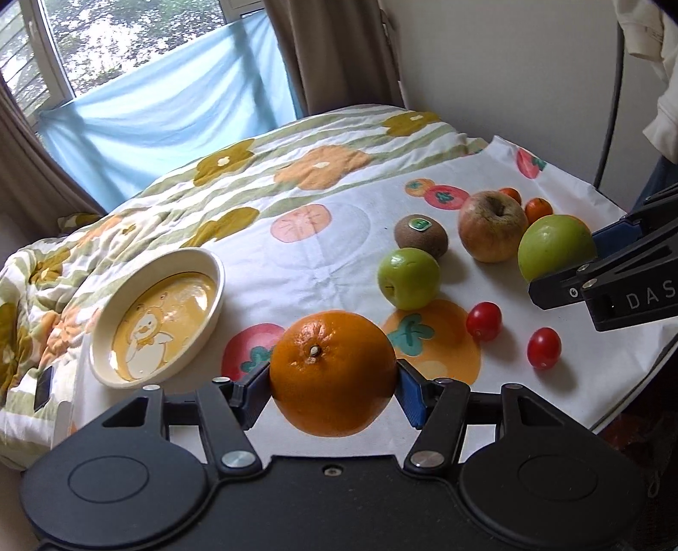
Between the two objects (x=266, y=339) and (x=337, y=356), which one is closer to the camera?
(x=337, y=356)

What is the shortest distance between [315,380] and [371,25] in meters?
1.627

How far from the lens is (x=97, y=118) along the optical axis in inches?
44.02

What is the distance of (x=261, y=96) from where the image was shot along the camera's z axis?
1.434 metres

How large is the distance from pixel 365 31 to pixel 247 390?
164.7 cm

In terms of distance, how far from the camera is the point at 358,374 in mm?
120

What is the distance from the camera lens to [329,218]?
1.358 feet

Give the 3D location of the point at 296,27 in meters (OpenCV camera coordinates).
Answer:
(-0.182, -1.115, 1.104)

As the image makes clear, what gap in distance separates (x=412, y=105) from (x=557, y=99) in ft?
2.819

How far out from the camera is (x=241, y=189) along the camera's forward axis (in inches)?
37.02

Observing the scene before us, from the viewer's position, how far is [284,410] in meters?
0.126

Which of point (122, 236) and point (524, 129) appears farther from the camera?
point (122, 236)

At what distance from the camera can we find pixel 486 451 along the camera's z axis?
58mm

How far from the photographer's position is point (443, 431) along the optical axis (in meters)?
0.071

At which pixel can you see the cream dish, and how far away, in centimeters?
[98, 355], 29.0 centimeters

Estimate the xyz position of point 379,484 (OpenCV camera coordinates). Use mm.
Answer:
(8, 41, 53)

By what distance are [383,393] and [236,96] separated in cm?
166.8

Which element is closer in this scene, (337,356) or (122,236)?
(337,356)
